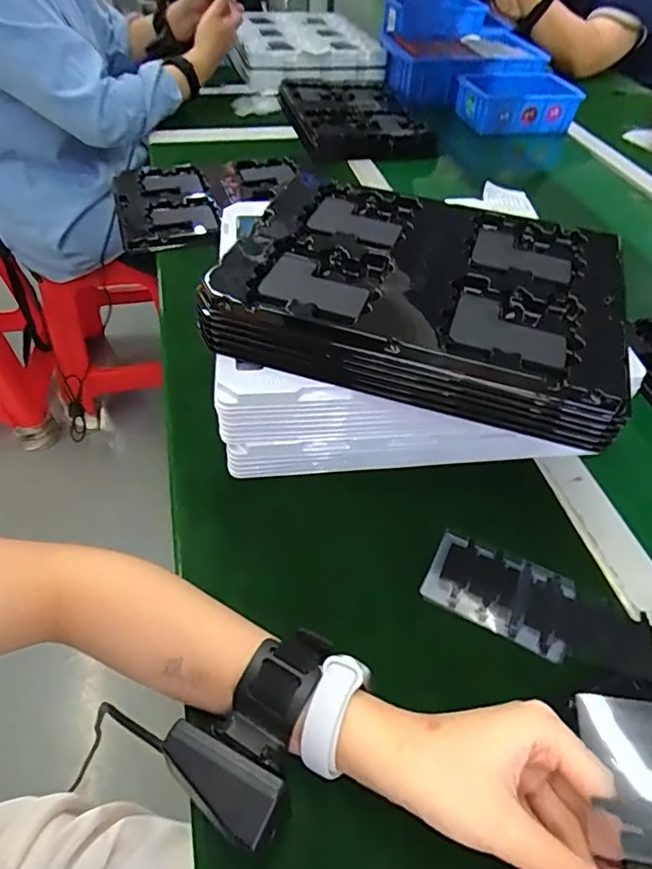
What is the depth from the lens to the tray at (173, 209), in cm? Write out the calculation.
Edges: (115, 209), (219, 209)
Physical span across the line of sight: about 14.4 cm
Span in pixels = 219 - 115 = 104 px
Focal length: about 540 px
Distance from the camera = focal length * physical span / span in pixels = 540 * 14.4 / 104 = 74.8 cm
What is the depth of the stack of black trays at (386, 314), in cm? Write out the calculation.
Edges: (202, 281), (629, 390)
Physical span across the line of sight: about 35.8 cm
Span in pixels = sqrt((629 - 202)^2 + (390 - 281)^2) = 441 px
Distance from the camera = focal length * physical span / span in pixels = 540 * 35.8 / 441 = 43.8 cm
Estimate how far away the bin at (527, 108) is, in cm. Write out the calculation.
Edges: (455, 102), (583, 101)
Physical span across the line of sight: about 24.9 cm
Span in pixels = sqrt((583 - 455)^2 + (102 - 101)^2) = 128 px
Distance from the camera = focal length * physical span / span in pixels = 540 * 24.9 / 128 = 105.0 cm
